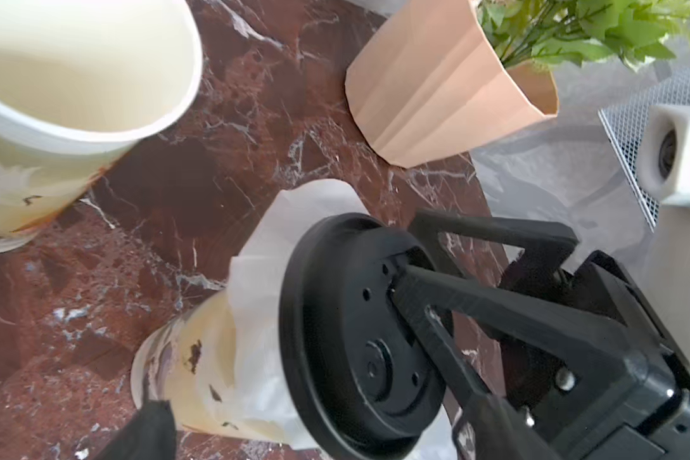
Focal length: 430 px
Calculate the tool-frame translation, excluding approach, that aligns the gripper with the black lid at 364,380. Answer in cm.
1.4 cm right and 3.4 cm down
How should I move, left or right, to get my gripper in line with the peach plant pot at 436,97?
Right
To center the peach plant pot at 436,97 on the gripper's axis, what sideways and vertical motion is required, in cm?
11.7 cm right and 3.9 cm down
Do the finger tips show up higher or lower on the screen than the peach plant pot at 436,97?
Lower
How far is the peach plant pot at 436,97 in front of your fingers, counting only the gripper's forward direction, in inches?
~14.2 in
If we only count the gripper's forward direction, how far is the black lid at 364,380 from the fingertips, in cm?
~3.8 cm
